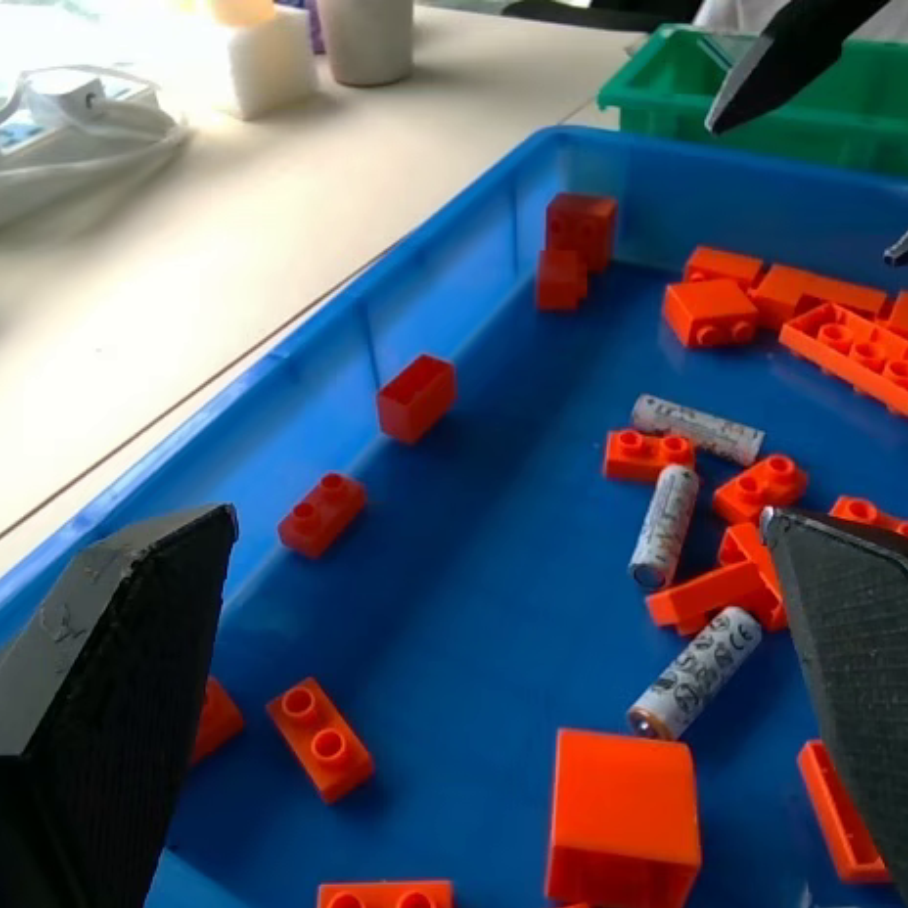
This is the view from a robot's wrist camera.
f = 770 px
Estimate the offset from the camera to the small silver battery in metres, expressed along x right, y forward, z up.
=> (0.080, 0.252, -0.011)
